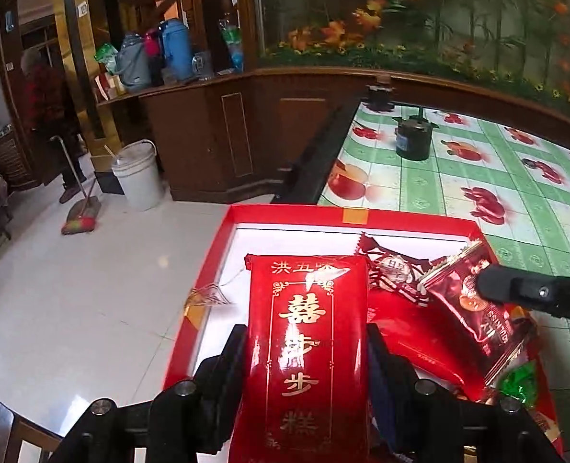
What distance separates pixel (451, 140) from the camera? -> Roughly 50.5 cm.
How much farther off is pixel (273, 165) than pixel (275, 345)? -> Roughly 156.9 cm.
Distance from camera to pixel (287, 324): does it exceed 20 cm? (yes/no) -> no
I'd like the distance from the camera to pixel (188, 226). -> 161.0 cm or so.
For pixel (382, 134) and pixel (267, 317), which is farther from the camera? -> Pixel (382, 134) is further away.
